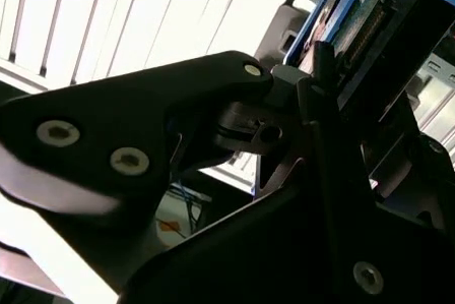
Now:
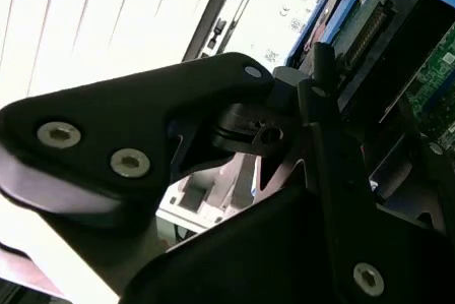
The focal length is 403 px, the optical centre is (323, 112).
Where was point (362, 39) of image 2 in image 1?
moved
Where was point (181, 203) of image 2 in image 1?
hidden
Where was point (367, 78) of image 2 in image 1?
moved
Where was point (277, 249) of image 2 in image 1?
on the gripper
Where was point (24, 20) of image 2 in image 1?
out of view
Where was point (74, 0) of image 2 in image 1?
out of view
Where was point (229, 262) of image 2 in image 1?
on the gripper
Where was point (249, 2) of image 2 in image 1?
out of view
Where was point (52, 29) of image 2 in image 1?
out of view
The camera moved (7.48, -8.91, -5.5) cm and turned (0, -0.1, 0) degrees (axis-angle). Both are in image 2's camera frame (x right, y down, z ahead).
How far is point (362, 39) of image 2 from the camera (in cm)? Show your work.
Same point in image 1: it moved, so can't triangulate
Depth by eye ≈ 13.5 cm
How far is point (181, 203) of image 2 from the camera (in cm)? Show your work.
Same point in image 1: hidden, so can't triangulate
Depth by eye ≈ 59.0 cm
